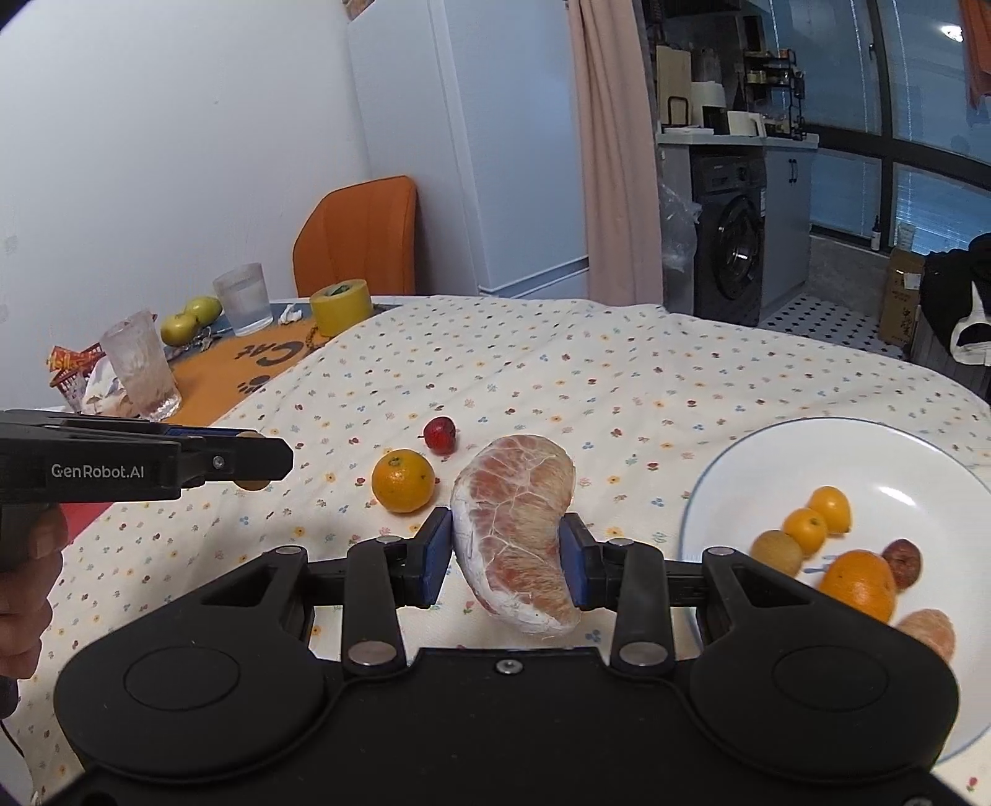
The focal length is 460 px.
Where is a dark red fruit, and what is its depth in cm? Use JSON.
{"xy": [438, 432], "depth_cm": 31.2}
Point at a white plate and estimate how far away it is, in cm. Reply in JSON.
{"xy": [803, 460], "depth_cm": 22.3}
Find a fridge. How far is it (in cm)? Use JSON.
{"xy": [466, 88], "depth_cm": 79.9}
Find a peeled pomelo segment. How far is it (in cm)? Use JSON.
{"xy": [511, 496], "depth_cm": 14.3}
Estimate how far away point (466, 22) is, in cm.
72.4
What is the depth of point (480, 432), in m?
0.333
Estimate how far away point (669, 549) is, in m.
0.221
